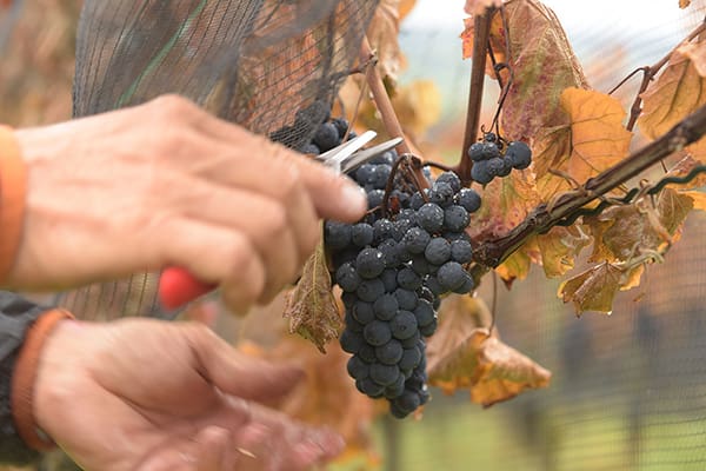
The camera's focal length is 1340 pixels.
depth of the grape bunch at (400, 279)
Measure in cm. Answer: about 73.2 cm
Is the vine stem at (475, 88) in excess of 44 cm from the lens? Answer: yes
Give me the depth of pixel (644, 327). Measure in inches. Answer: about 40.0 in
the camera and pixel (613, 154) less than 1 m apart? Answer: yes
